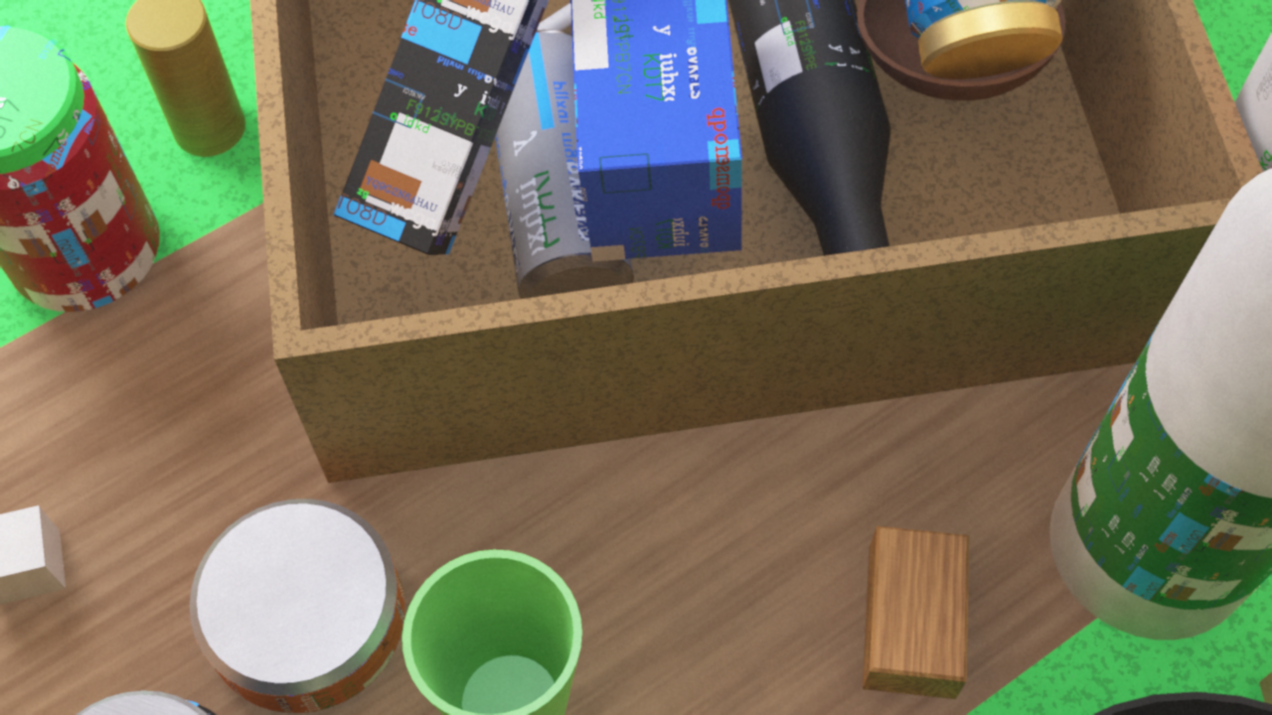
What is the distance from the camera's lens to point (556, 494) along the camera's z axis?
28.53 inches

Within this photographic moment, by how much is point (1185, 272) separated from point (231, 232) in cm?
44.0

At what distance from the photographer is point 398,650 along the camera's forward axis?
0.692 meters

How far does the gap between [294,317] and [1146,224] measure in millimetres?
337

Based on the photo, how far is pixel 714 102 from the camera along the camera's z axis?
0.661m

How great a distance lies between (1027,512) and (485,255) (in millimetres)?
278

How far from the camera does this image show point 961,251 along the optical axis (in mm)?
642

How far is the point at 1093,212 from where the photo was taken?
78.9cm

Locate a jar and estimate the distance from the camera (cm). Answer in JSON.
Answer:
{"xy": [983, 35], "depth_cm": 70.5}

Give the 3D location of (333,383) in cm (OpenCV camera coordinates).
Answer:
(-12.0, 1.0, 64.6)

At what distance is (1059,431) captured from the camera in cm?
73.8

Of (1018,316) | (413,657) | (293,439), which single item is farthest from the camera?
(293,439)

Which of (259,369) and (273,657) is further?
(259,369)

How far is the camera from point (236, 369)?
754mm

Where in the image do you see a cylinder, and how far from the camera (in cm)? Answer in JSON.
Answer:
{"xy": [187, 73], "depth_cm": 75.2}

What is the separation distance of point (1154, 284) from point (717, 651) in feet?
0.789

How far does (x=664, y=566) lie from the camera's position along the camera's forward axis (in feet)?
2.325

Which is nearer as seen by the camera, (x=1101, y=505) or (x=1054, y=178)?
(x=1101, y=505)

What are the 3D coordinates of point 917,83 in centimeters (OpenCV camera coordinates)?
(13.0, -12.6, 75.1)
